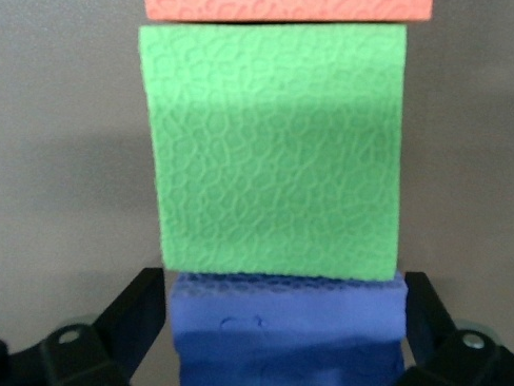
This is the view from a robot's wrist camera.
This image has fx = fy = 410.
Q1. How far left or right should I steer the arm to line up with the purple block? Tell me briefly.
A1. 0.4 cm right, roughly.

